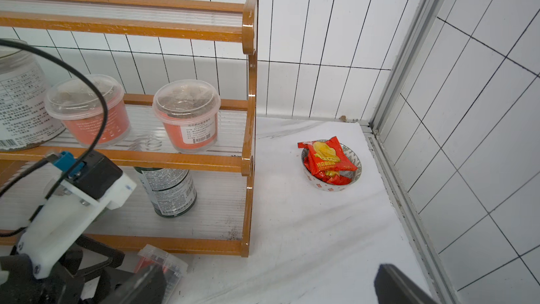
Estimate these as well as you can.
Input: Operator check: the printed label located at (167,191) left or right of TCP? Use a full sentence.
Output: To grasp the printed label located at (167,191), the jaws have to slide left.
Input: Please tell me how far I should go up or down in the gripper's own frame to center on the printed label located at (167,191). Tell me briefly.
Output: It's 4.6 inches down.
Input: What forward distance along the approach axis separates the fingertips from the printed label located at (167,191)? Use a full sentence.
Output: In the gripper's forward direction, the gap from the tips to the printed label located at (167,191) measures 8.3 inches.
